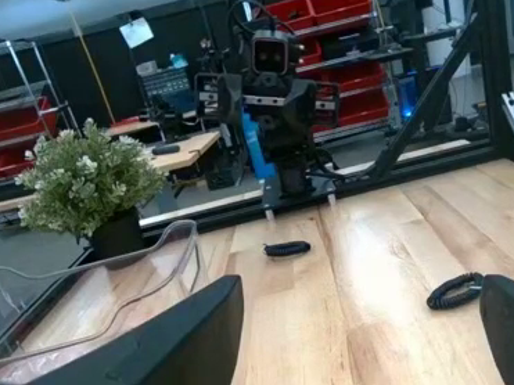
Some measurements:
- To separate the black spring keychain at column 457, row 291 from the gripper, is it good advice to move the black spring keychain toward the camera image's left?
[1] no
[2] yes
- 1
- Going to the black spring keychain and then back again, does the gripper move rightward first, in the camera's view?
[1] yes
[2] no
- 1
